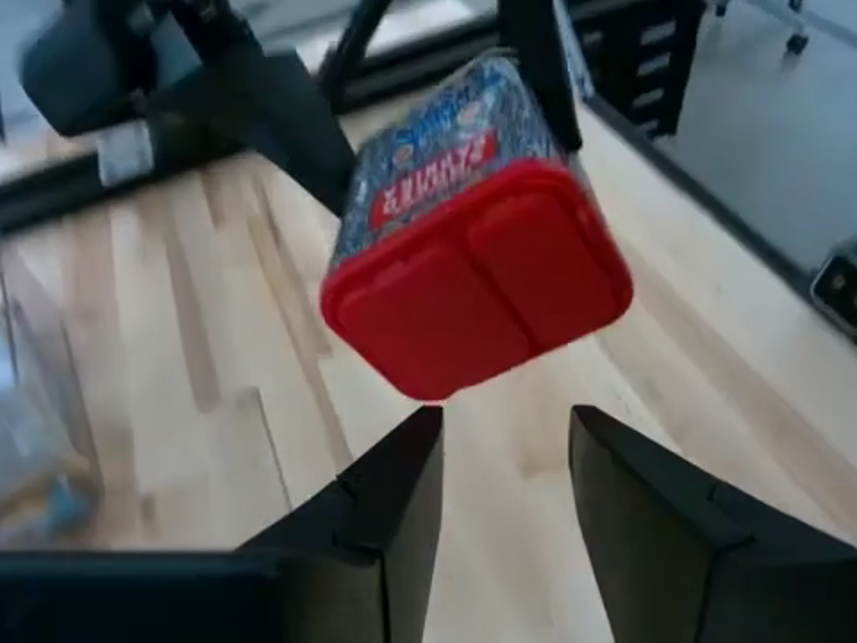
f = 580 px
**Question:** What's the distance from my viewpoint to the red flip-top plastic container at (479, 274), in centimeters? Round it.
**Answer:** 12 cm

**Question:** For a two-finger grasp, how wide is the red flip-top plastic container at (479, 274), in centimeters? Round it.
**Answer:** 6 cm

